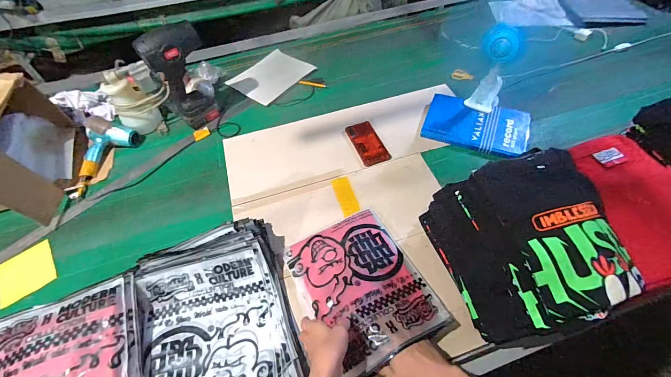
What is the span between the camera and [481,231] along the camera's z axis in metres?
0.554

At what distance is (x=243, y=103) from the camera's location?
1026 mm

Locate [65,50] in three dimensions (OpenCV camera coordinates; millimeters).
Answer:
(-1451, -742, 1665)

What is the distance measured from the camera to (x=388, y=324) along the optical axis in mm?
572

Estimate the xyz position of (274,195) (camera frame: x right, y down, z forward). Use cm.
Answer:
(-16.3, 2.0, 82.3)

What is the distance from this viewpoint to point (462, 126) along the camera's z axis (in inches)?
35.10

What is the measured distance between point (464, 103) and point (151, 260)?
3.038 ft

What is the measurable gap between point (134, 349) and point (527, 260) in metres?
0.695

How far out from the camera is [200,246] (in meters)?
0.660

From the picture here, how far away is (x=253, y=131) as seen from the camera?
38.62 inches

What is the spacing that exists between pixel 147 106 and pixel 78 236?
42.5 centimetres

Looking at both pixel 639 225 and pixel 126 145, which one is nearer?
pixel 639 225

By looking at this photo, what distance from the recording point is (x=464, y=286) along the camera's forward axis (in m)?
0.613

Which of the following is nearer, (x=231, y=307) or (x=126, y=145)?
(x=231, y=307)

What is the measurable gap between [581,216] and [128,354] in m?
0.803

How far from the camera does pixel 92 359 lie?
0.534 m

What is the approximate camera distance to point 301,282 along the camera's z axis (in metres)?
0.673

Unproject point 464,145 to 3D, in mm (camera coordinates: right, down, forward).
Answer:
(365, -122, 866)

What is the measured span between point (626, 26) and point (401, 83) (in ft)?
3.050

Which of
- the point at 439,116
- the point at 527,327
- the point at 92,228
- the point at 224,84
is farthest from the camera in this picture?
the point at 224,84

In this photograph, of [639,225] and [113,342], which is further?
[639,225]

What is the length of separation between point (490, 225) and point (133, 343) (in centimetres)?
67.6

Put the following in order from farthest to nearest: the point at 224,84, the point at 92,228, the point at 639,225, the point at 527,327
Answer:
the point at 224,84
the point at 92,228
the point at 639,225
the point at 527,327
